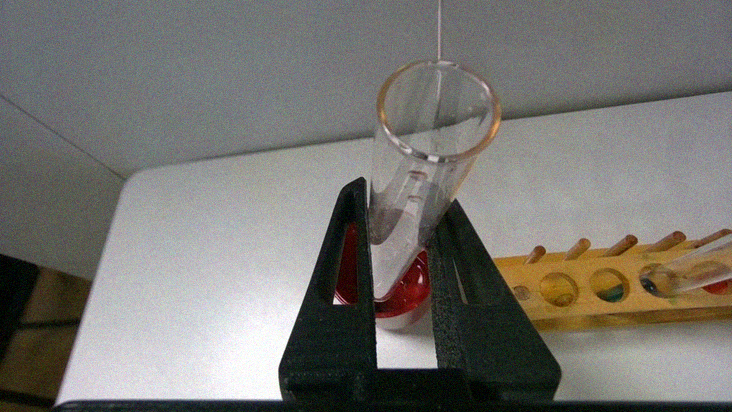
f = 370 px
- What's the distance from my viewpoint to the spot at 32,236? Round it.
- About 64cm.
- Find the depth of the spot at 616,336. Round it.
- About 29cm.
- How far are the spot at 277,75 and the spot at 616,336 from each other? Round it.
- About 37cm.
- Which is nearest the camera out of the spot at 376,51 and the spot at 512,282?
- The spot at 512,282.
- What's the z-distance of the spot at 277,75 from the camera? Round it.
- About 35cm.
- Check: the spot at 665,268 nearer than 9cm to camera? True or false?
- False.
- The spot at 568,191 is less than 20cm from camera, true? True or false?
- False.
